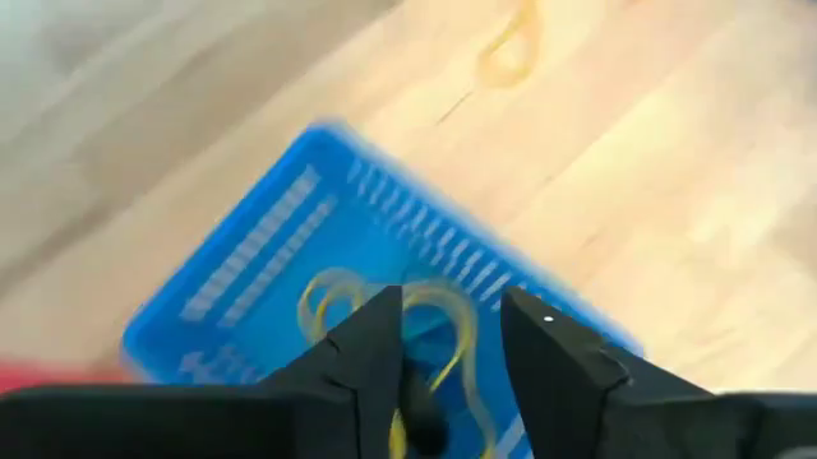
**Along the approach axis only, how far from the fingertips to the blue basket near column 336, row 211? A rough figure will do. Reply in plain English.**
The blue basket: 11 centimetres.

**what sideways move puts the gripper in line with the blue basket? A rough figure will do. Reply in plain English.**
Close to 5 centimetres to the left.

